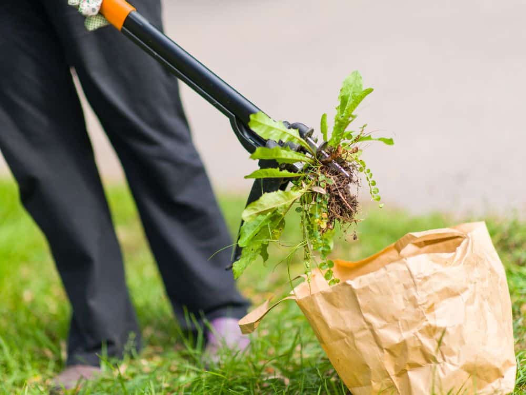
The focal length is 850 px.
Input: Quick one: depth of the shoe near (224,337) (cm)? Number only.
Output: 197
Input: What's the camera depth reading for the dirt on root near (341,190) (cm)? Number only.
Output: 150
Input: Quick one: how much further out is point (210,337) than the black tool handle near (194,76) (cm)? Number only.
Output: 44
